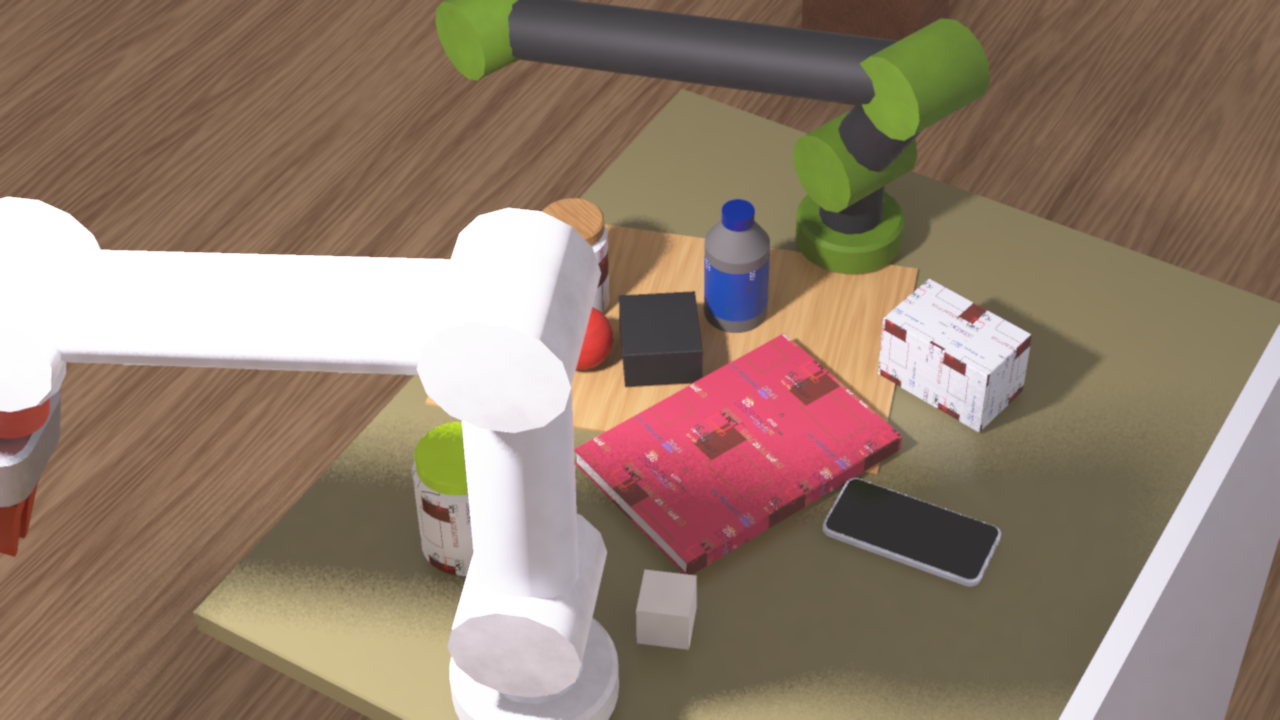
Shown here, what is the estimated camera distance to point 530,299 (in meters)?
1.396

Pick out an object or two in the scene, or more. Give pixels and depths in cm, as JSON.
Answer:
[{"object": "box", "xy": [954, 354], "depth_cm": 189.8}]

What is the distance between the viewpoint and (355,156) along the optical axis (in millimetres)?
3444

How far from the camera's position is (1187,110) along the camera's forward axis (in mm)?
3500

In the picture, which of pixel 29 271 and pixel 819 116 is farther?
pixel 819 116

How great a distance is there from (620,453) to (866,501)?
0.217 m

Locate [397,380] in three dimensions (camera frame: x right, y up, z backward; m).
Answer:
(-0.345, -0.029, -3.092)

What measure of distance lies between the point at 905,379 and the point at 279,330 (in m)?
0.708

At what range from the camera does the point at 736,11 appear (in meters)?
3.703

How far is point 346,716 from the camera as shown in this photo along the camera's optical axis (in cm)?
268.3

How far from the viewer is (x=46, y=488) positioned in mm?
2955

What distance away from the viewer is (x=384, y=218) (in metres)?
3.338

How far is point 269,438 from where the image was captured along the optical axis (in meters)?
3.015

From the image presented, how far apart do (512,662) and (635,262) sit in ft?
1.882

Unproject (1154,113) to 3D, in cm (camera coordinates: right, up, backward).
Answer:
(82.8, 39.7, -349.6)

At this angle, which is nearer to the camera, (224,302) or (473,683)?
(224,302)

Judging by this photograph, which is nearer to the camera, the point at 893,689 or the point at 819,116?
the point at 893,689

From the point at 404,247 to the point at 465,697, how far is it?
1668 mm
